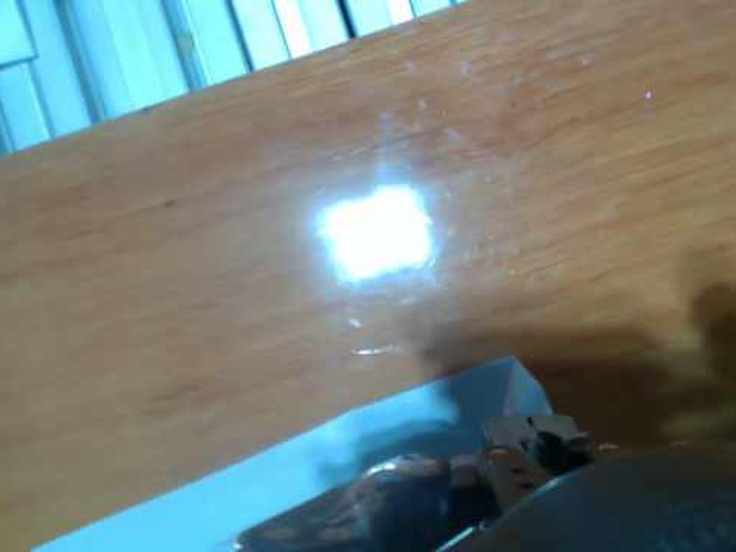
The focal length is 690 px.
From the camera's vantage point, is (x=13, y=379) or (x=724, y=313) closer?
(x=724, y=313)

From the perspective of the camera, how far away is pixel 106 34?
30.9 cm

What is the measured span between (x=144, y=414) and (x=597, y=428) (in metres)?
0.192

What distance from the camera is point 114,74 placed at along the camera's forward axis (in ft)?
1.011

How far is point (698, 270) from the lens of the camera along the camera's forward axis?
0.287 meters

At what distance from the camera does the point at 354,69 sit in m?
0.300

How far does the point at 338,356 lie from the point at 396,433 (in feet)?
0.134

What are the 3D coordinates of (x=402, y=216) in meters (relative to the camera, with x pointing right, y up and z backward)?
(0.015, 0.025, -0.297)

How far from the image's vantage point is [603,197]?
0.291 meters

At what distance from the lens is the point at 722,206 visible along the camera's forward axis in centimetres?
28.7

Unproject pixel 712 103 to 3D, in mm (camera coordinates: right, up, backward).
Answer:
(146, 73, -288)

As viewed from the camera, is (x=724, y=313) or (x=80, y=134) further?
(x=80, y=134)

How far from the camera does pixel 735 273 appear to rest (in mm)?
286

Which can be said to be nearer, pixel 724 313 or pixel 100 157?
pixel 724 313

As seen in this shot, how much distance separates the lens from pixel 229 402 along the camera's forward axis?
300 mm

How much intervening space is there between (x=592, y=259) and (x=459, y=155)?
72 mm

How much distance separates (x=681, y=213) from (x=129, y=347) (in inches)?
9.52

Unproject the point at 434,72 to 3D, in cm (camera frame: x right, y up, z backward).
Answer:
(2.9, 8.7, -29.7)

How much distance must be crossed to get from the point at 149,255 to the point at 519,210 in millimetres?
159

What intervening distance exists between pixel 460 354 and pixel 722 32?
0.176 metres

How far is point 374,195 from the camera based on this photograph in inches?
11.73
